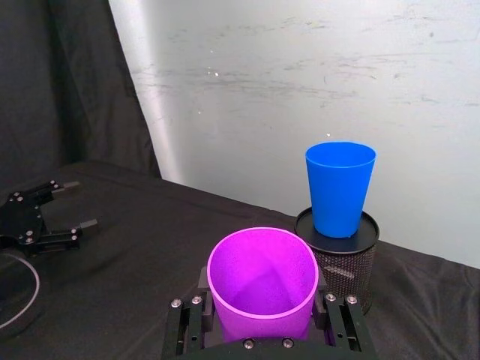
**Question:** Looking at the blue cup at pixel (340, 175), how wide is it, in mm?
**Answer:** 52

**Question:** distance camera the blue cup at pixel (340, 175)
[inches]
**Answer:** 9.9

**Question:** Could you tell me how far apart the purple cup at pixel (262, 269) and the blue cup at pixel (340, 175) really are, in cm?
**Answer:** 12.4

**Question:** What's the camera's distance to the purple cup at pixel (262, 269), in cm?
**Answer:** 16.8

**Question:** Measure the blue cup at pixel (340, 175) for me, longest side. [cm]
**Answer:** 9.5

